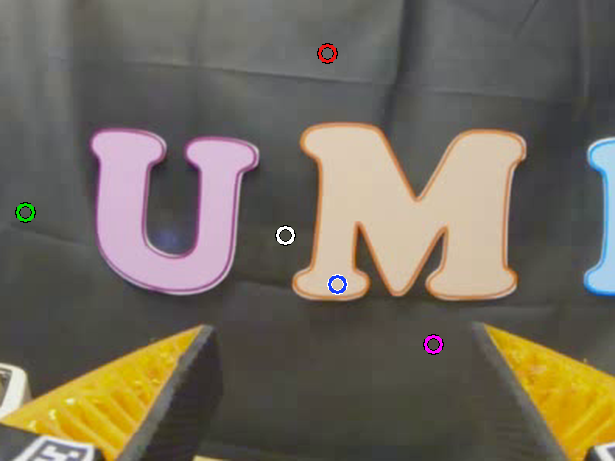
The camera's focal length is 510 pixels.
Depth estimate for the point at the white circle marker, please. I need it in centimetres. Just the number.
78.7

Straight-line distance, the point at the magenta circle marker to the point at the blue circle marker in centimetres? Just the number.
18.4

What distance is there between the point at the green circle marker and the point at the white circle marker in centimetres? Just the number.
49.2

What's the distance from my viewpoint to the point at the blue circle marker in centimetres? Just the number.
77.5

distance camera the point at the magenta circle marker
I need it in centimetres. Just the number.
75.5

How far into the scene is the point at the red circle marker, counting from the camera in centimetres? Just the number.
78.2

